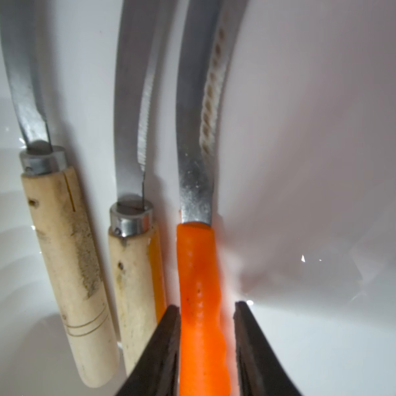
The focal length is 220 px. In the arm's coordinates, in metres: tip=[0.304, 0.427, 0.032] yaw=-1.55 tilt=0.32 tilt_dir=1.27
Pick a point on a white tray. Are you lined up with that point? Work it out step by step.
White tray: at (379, 172)
Going straight down, the gripper lands at: (209, 318)
Gap right in the picture ≈ 0.051 m
Gap up in the picture ≈ 0.063 m
Picture right, in the arm's axes = (cos(yaw), sin(yaw)) = (cos(-1.55), sin(-1.55)) = (0.021, -1.000)
Picture up, in the arm's axes = (-sin(yaw), cos(yaw)) = (1.000, 0.021)
Move = gap right × picture right + gap up × picture up = 0.051 × (0.021, -1.000) + 0.063 × (1.000, 0.021) = (0.064, -0.050) m
Target = tip + move = (0.304, 0.427) + (0.064, -0.050) = (0.368, 0.377) m
Distance to move = √(0.064² + (-0.050)²) = 0.081 m
Lined up (within 0.02 m)? 0.081 ≥ 0.02, so no
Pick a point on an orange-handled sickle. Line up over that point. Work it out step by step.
Orange-handled sickle: at (197, 268)
Going straight down, the gripper lands at: (209, 318)
Gap right in the picture ≈ -0.006 m
Gap up in the picture ≈ 0.023 m
Picture right, in the arm's axes = (cos(yaw), sin(yaw)) = (cos(-1.55), sin(-1.55)) = (0.021, -1.000)
Picture up, in the arm's axes = (-sin(yaw), cos(yaw)) = (1.000, 0.021)
Move = gap right × picture right + gap up × picture up = -0.006 × (0.021, -1.000) + 0.023 × (1.000, 0.021) = (0.023, 0.006) m
Target = tip + move = (0.304, 0.427) + (0.023, 0.006) = (0.327, 0.433) m
Distance to move = √(0.023² + 0.006²) = 0.024 m
Lined up to begin with (within 0.02 m)? 0.024 ≥ 0.02, so no
